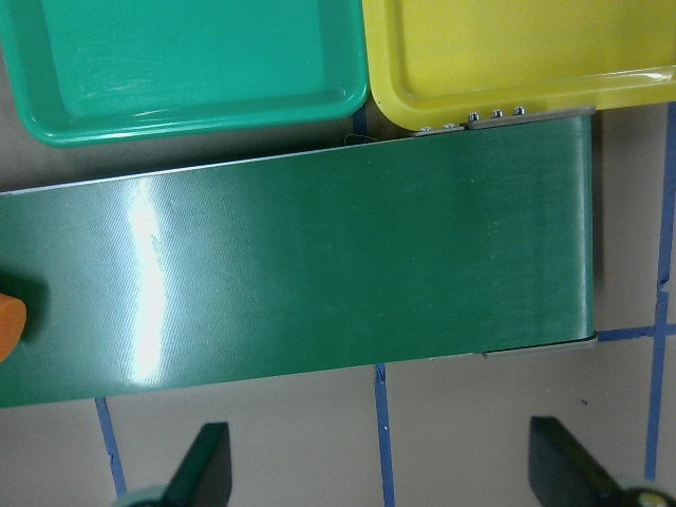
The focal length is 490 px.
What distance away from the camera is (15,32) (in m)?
0.336

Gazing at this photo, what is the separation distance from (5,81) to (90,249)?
157mm

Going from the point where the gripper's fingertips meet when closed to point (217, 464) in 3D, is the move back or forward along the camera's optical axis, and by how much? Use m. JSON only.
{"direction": "back", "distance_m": 0.030}

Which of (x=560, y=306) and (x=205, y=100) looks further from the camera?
(x=205, y=100)

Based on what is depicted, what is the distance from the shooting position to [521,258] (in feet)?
1.070

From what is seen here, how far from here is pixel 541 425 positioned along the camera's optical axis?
138 millimetres

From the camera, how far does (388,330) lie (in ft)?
1.107

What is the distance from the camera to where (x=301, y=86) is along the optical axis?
1.194ft

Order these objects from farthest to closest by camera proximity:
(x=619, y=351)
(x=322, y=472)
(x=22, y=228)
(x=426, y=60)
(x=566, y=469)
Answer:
1. (x=322, y=472)
2. (x=619, y=351)
3. (x=426, y=60)
4. (x=22, y=228)
5. (x=566, y=469)

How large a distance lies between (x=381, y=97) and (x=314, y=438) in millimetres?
295

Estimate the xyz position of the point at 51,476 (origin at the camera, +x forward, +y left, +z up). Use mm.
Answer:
(449, 266, -205)

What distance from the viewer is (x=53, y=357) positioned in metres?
0.342

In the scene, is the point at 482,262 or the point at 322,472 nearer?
the point at 482,262

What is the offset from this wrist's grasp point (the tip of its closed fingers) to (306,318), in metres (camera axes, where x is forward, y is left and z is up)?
(0.176, 0.035, 0.013)

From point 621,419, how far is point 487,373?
0.430 ft

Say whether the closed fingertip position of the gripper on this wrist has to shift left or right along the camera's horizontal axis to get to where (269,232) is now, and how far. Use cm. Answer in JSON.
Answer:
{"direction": "left", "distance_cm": 5.8}

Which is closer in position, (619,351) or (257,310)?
(257,310)

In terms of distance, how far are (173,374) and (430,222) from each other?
0.206m

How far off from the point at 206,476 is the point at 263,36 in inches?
12.49

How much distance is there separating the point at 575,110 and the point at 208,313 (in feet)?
0.888

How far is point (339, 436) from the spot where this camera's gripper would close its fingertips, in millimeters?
297

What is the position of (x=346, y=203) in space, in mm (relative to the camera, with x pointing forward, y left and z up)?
(318, -4, 33)

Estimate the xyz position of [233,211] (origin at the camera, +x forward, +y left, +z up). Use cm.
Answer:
(32.0, 6.9, 2.7)

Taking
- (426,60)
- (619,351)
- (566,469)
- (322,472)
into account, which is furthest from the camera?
(322,472)

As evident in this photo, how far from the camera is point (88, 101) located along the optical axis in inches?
14.44

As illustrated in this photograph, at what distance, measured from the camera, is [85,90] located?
365mm

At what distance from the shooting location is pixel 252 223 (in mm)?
321
